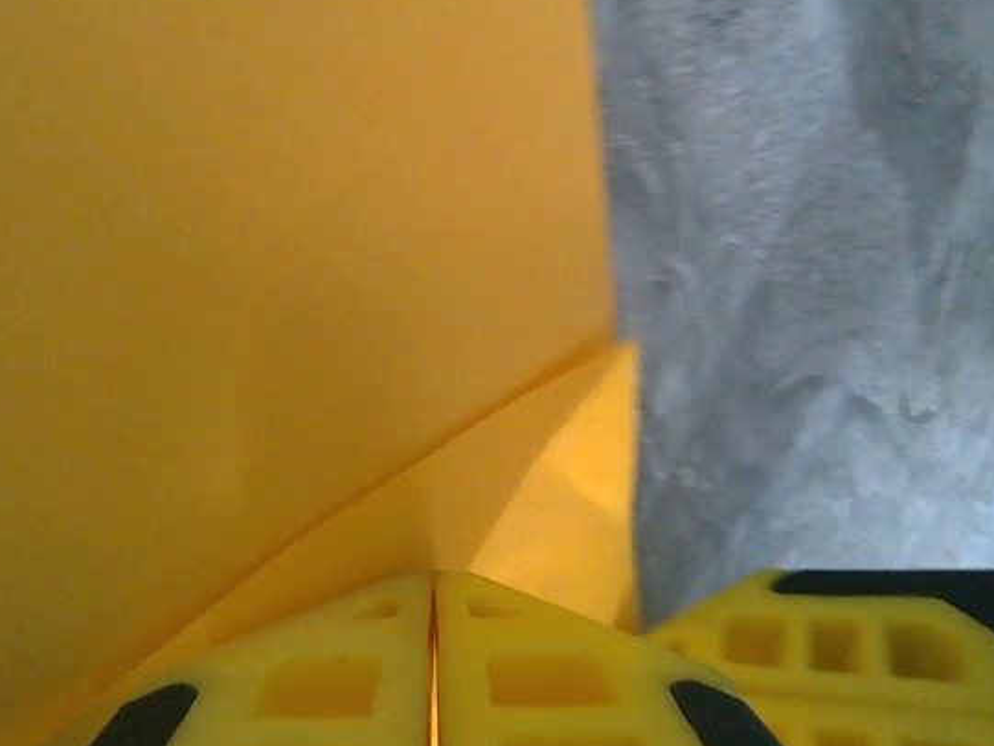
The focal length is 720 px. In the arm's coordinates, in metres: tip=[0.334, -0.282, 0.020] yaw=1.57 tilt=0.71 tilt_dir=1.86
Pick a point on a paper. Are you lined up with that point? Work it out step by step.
Paper: pixel (193, 230)
Where the gripper would land, going straight down: (413, 598)
Error right in the picture ≈ -0.025 m
Error up in the picture ≈ 0.051 m
Picture right, in the arm's axes = (cos(yaw), sin(yaw)) = (cos(1.57), sin(1.57)) = (0.001, 1.000)
Picture up, in the arm's axes = (-sin(yaw), cos(yaw)) = (-1.000, 0.001)
Move = error right * picture right + error up * picture up = -0.025 * (0.001, 1.000) + 0.051 * (-1.000, 0.001) = (-0.051, -0.025) m
Target = tip + move = (0.334, -0.282) + (-0.051, -0.025) = (0.283, -0.307) m
Length of the move = sqrt((-0.051)^2 + (-0.025)^2) = 0.057 m
Lined up (within 0.02 m)? 0.057 >= 0.02, so no
